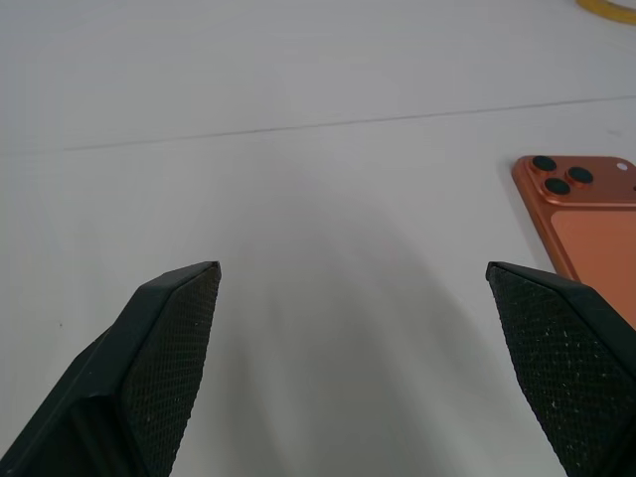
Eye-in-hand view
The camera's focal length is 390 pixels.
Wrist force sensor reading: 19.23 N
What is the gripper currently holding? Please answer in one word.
Nothing
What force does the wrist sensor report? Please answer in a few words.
19.23 N
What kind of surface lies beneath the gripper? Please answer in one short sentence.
It is a smooth, plain white surface with a thin line running across it.
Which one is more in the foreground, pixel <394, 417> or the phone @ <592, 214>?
Looks like pixel <394, 417>.
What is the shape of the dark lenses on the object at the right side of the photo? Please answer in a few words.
Round, like small discs
